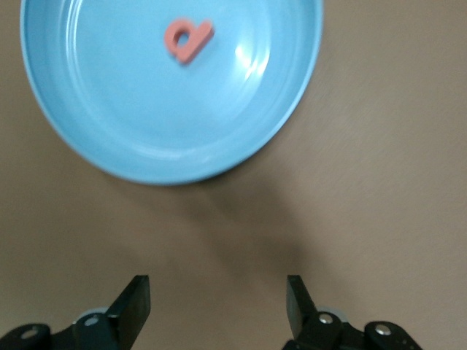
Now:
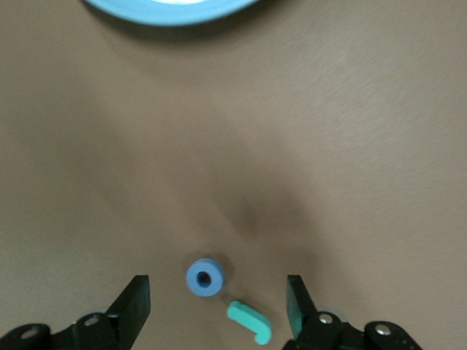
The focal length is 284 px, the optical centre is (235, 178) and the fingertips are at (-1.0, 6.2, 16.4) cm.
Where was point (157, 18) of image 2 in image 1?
[166, 179]
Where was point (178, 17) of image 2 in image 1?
[184, 175]
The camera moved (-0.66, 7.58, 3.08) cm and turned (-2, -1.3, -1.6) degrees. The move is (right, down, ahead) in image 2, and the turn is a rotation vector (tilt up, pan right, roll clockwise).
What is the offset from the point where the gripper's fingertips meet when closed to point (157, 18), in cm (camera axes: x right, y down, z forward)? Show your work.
Same point in image 1: (166, 179)
Lens distortion: small
Without the rotation = (166, 179) rotated by (2, 1.3, 1.6) degrees = (173, 167)
Disparity in y = 167 − 18 = 149 px
Pixels from centre = 167 − 178 = -11 px
Depth = (focal length × move down − pixels from centre × move ahead) / disparity = (284 × 7.58 − (-11) × 3.08) / 149 = (2152.72 − (-33.88)) / 149 = 2186.6 / 149 = 14.7 cm
Right of the camera = (x − centre x) × depth / focal length = (157 − 235) × 14.7 / 284 = -4.0 cm
Down from the camera = (y − centre y) × depth / focal length = (18 − 178) × 14.7 / 284 = -8.3 cm
Offset = (right, down, depth) − fingertips = (-4.0, -8.3, 14.7) − (-1.0, 6.2, 16.4) = (-3.0, -14.5, -1.7) cm
Would closing now pinch that exact spot? no
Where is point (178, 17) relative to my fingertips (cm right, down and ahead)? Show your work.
Same point in image 1: (184, 175)
Lens distortion: small
Without the rotation = (184, 175) rotated by (2, 1.3, 1.6) degrees = (191, 164)
Disparity in y = 164 − 17 = 147 px
Pixels from centre = 164 − 178 = -14 px
Depth = (focal length × move down − pixels from centre × move ahead) / disparity = (284 × 7.58 − (-14) × 3.08) / 147 = (2152.72 − (-43.12)) / 147 = 2195.84 / 147 = 14.9 cm
Right of the camera ≈ -3.0 cm
Down from the camera ≈ -8.6 cm
Offset = (right, down, depth) − fingertips = (-3.0, -8.6, 14.9) − (-1.0, 6.2, 16.4) = (-2.0, -14.8, -1.5) cm
Would closing now pinch that exact spot? no
